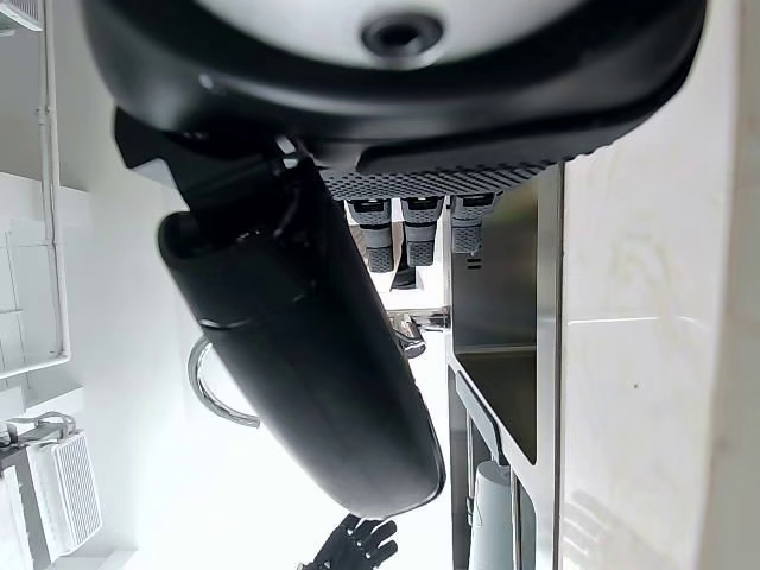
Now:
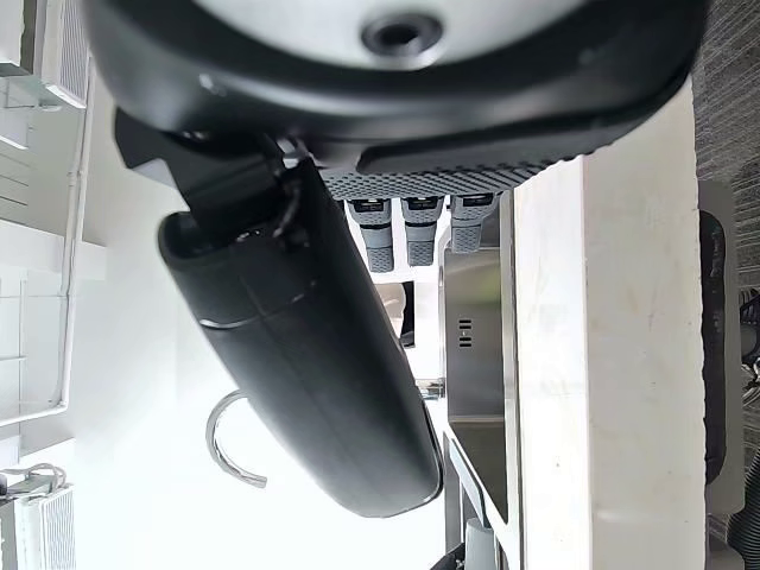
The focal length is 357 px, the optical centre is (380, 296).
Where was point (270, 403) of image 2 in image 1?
on the gripper
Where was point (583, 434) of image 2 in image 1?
[700, 334]
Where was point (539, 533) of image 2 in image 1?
[590, 479]
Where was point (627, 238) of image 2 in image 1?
out of view
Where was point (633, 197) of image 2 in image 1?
out of view
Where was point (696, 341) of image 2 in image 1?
out of view
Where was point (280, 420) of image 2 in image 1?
on the gripper
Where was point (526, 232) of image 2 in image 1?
hidden
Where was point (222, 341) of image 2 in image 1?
on the gripper
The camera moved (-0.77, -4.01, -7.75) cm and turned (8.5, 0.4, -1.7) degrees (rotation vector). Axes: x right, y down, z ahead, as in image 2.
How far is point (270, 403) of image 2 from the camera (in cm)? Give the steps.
Match in image 1: it moves with the camera, so can't triangulate
Depth ~ 6.7 cm
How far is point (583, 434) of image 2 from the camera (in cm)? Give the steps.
Match in image 1: (700, 334)
Lens distortion: small
Corrected for the turn = (700, 334) rotated by (-8.5, -0.4, 1.7) degrees = (703, 398)
Shift in x = 703 - 583 = 120 px
Pixels from centre = 703 - 380 = 323 px
Depth = (focal length * move right - pixels from centre * move ahead) / shift = (357 * (-0.77) - 323 * (-7.75)) / 120 = (-274.89 - (-2503.25)) / 120 = 2228.36 / 120 = 18.6 cm
